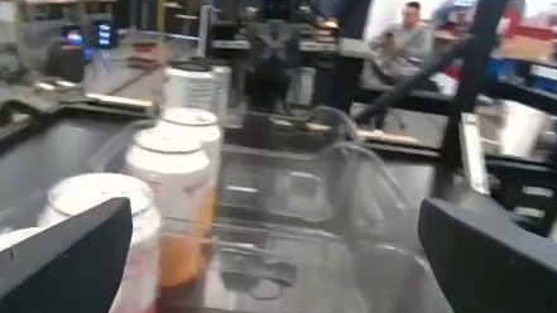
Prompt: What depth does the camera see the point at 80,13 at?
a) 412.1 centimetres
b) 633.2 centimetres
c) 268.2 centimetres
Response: a) 412.1 centimetres

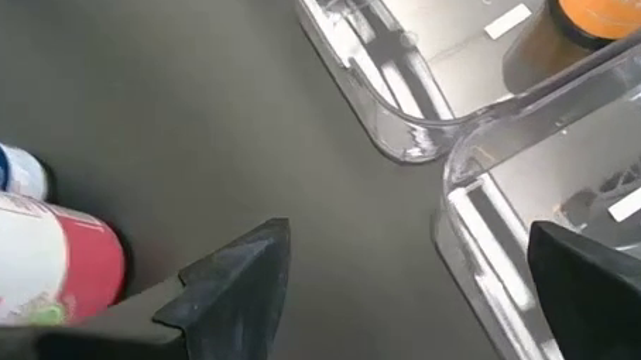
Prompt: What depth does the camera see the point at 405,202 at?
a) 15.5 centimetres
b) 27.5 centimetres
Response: b) 27.5 centimetres

